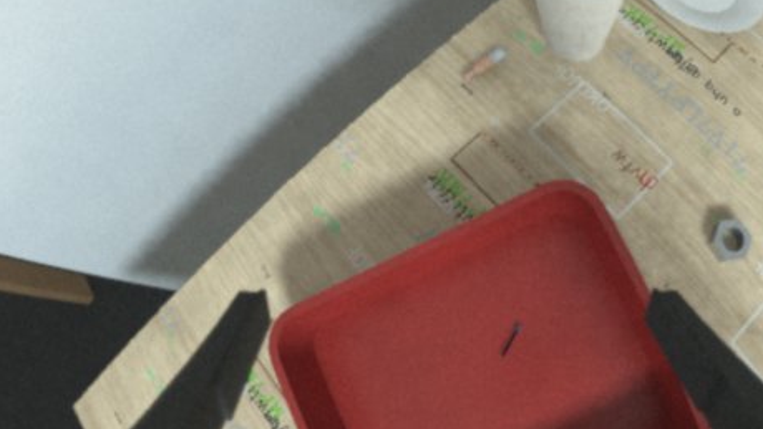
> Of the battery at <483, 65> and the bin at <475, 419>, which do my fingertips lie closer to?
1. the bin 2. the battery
1. the bin
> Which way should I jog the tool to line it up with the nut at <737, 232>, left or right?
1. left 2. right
2. right
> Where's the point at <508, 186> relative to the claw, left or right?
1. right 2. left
1. right
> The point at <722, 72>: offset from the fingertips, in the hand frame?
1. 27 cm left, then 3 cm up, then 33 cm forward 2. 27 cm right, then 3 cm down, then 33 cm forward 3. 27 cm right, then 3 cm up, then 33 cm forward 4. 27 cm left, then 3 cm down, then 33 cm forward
3. 27 cm right, then 3 cm up, then 33 cm forward
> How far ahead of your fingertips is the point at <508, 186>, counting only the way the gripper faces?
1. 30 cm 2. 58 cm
1. 30 cm
